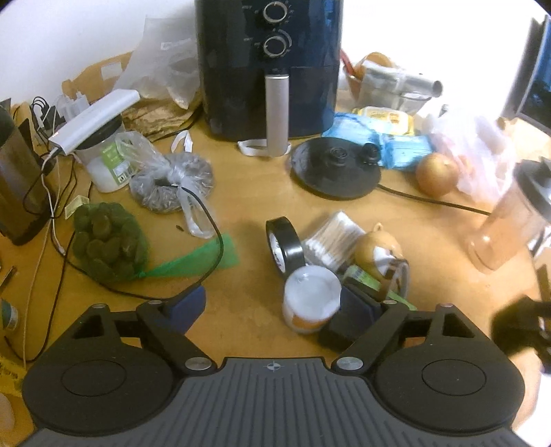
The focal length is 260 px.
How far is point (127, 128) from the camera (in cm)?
47.7
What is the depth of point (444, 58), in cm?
59.1
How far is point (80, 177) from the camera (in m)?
0.417
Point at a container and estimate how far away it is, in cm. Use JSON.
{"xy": [492, 244], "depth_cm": 26.6}
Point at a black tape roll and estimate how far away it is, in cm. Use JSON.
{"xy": [284, 242], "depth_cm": 24.9}
